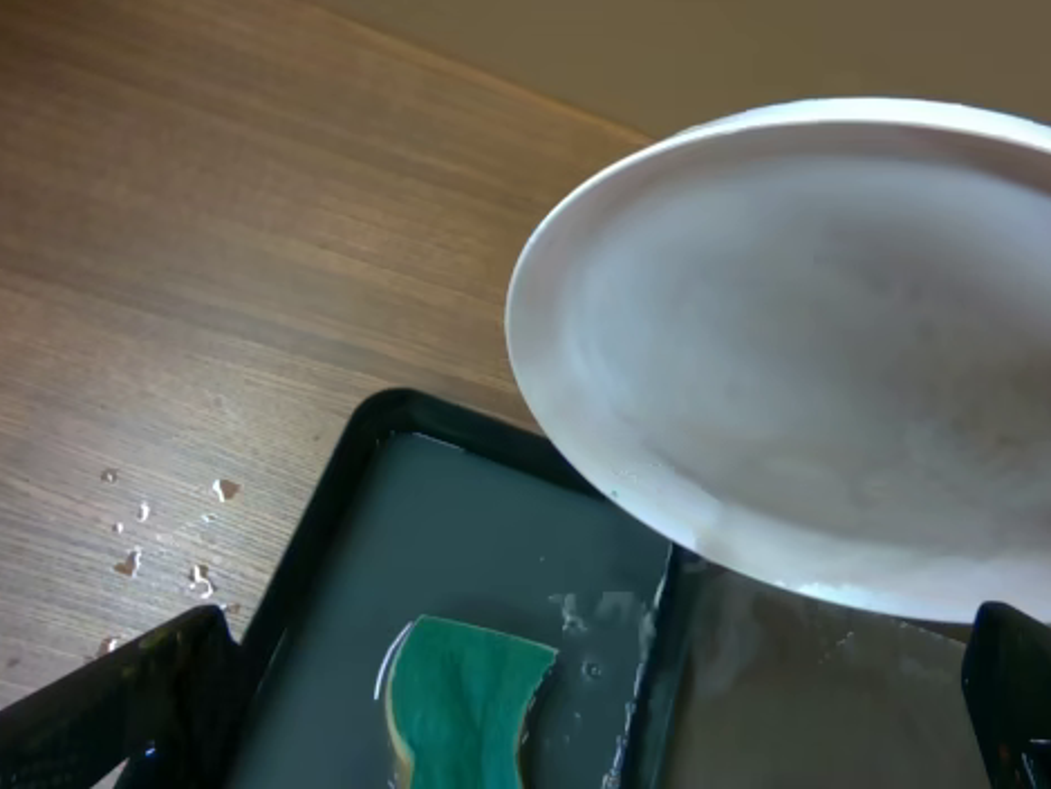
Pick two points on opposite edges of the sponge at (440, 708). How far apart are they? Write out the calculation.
Actual size: about 6.9 cm
Opposite edges: (377, 692), (520, 728)
Size in the image = sqrt((520 - 377)^2 + (728 - 692)^2) = 147 px
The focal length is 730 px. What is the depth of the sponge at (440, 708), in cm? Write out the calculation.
Depth = focal length * actual size / size in the image = 730 * 6.9 / 147 = 34.3 cm
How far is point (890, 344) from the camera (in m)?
0.188
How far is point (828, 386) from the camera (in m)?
0.211
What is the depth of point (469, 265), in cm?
45.5
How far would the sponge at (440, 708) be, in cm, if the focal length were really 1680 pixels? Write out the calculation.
Depth = focal length * actual size / size in the image = 1680 * 6.9 / 147 = 78.9 cm
